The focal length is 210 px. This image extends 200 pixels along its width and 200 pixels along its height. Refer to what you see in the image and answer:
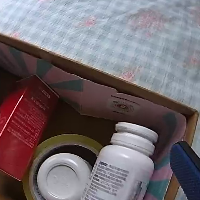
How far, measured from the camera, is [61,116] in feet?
0.815

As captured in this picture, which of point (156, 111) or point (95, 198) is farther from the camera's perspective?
point (156, 111)

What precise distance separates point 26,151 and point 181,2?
32.8cm

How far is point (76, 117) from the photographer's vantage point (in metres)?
0.248

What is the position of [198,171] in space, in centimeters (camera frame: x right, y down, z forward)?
(4.8, 3.5, 8.9)

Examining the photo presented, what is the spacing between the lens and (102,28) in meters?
0.290

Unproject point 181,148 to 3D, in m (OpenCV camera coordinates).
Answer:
(0.046, 0.028, 0.109)

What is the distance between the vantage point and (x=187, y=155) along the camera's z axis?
0.103 m

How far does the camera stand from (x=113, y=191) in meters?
0.146

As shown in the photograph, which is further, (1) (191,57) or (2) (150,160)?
(1) (191,57)

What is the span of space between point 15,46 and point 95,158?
0.135m

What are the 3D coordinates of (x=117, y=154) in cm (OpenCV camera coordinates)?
(1.4, 4.3, 16.1)

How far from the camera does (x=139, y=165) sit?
0.153m

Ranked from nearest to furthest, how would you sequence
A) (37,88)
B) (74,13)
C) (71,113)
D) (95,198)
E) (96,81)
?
(95,198) → (96,81) → (37,88) → (71,113) → (74,13)

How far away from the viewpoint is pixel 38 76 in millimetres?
211

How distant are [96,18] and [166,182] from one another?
9.56 inches

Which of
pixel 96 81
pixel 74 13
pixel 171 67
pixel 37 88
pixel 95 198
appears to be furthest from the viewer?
pixel 74 13

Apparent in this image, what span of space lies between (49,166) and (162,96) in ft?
0.402

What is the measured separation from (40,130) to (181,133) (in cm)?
13.5

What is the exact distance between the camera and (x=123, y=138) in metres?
0.170

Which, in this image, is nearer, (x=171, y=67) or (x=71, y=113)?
(x=71, y=113)

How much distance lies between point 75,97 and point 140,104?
71 millimetres

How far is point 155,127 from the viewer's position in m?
0.217
